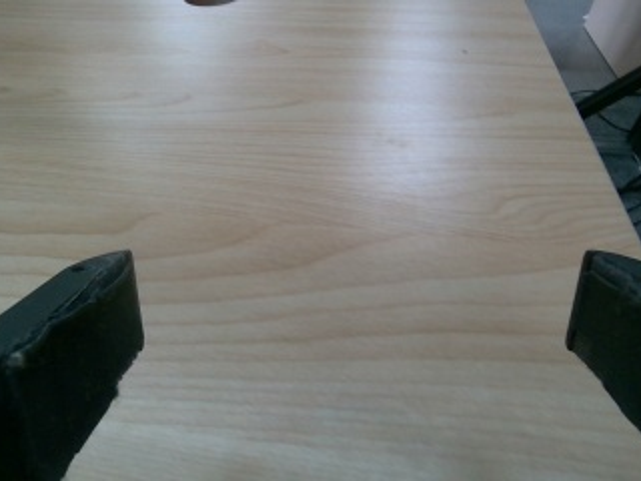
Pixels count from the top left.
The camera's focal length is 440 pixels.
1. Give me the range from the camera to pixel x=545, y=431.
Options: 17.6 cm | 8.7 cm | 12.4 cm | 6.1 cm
12.4 cm
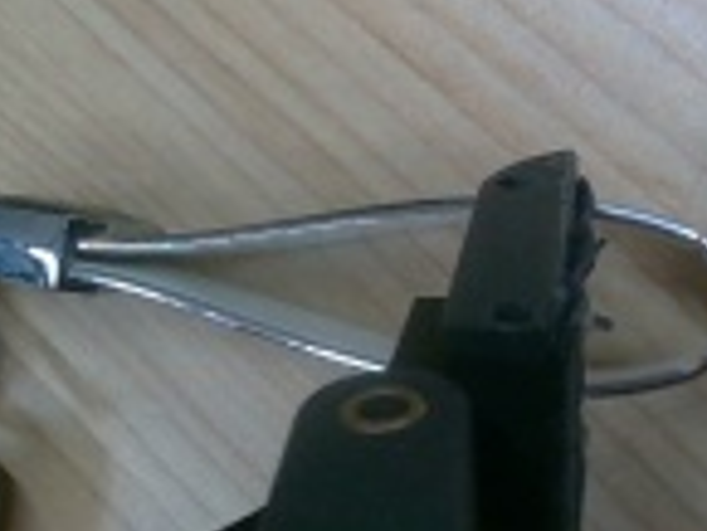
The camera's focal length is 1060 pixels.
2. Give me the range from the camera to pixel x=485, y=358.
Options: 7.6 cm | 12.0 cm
7.6 cm
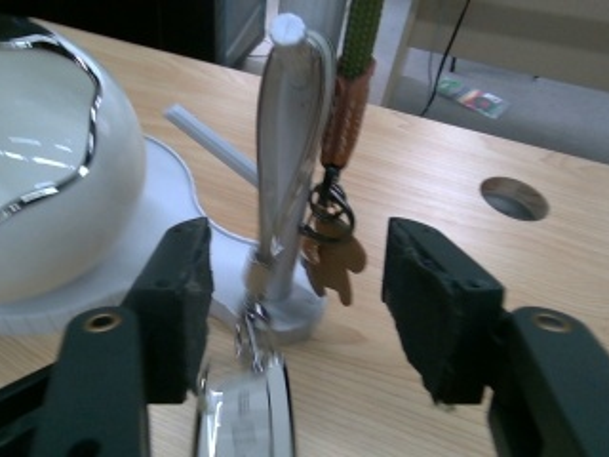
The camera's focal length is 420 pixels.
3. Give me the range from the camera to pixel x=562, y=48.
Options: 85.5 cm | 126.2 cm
126.2 cm
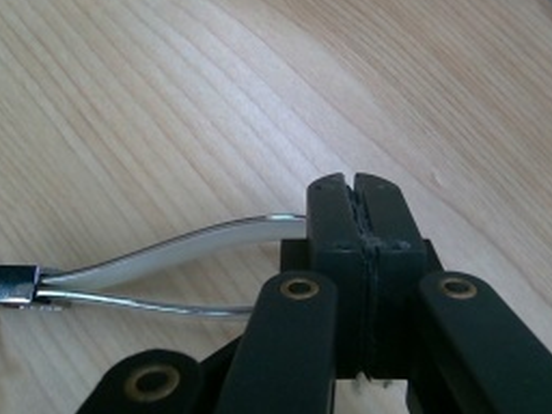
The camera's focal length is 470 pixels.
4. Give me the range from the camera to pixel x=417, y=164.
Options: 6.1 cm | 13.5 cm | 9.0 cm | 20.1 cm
13.5 cm
